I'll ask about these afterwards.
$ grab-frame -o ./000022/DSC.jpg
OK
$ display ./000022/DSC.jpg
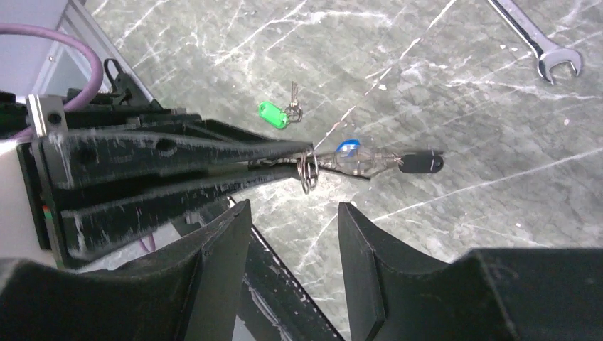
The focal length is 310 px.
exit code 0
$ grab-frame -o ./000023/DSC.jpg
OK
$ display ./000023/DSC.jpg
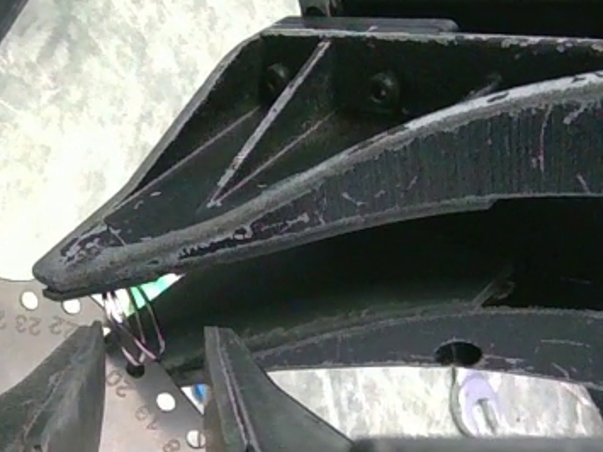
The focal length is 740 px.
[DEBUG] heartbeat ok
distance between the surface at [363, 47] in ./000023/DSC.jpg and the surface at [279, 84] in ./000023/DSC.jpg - 2.3 cm
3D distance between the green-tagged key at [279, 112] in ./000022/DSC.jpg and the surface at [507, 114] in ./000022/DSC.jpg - 25.9 cm
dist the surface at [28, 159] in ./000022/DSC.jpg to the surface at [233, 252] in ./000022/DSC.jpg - 9.9 cm
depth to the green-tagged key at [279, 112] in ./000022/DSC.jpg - 40.6 cm
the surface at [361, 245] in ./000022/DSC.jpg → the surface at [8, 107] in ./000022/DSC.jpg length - 26.4 cm
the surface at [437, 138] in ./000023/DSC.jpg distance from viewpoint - 12.9 cm
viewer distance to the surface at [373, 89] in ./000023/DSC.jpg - 15.4 cm
